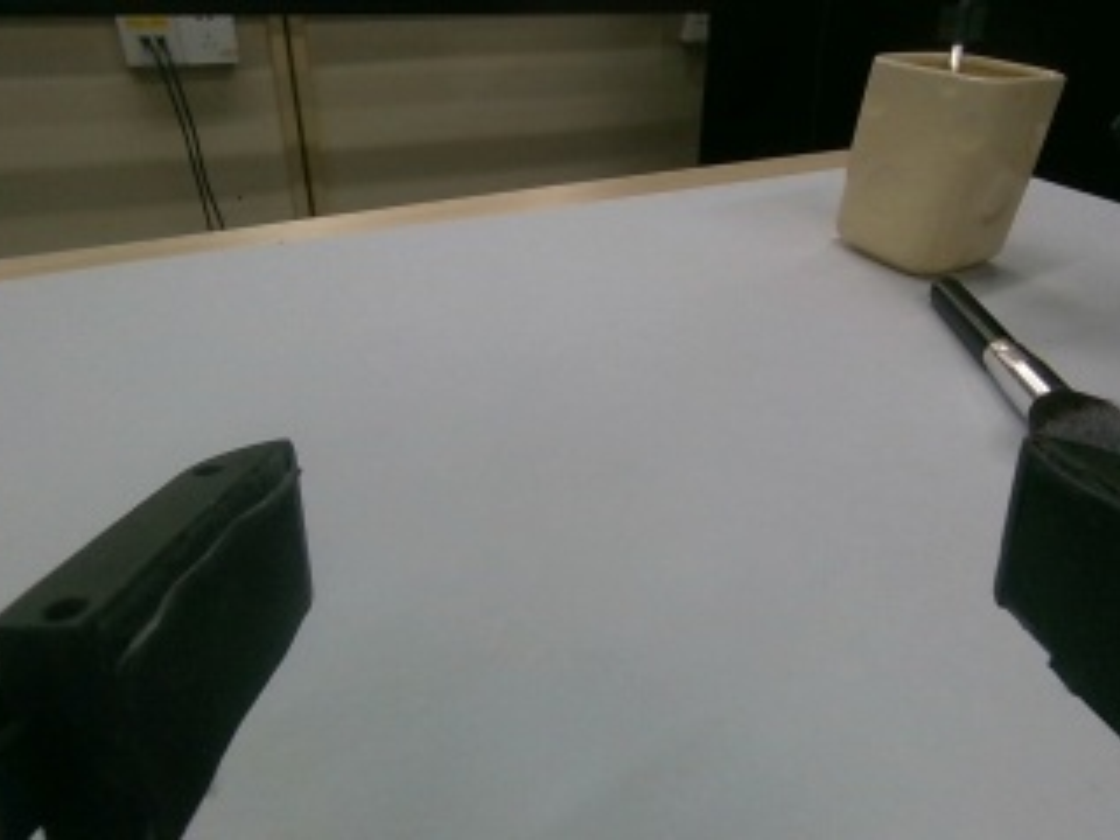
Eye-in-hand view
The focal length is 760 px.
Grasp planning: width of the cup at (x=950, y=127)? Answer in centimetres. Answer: 9.9cm.
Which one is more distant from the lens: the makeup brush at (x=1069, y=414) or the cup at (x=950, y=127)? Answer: The cup.
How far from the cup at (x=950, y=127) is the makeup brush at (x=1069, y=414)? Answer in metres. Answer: 0.190m.
